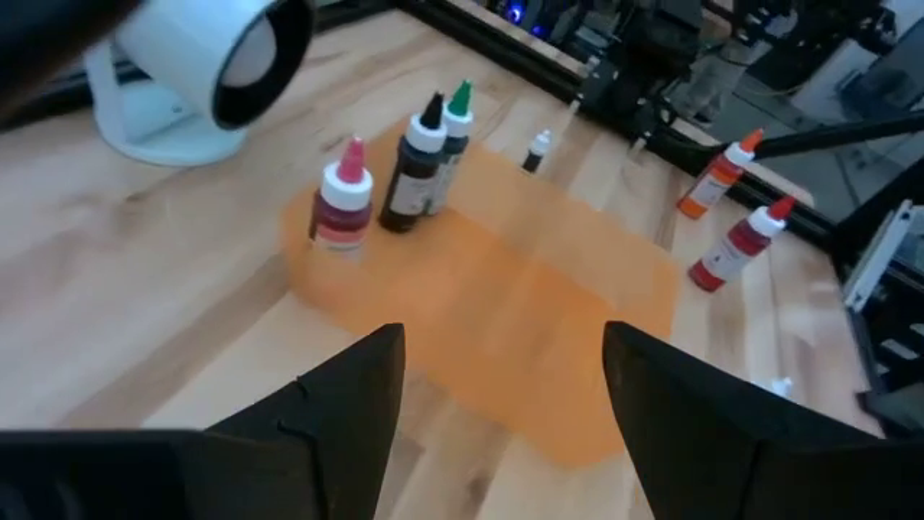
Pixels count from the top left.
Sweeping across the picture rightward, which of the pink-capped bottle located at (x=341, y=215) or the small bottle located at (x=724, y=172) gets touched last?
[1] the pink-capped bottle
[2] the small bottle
2
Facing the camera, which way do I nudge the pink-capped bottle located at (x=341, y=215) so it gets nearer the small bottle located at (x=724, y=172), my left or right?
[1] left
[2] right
1
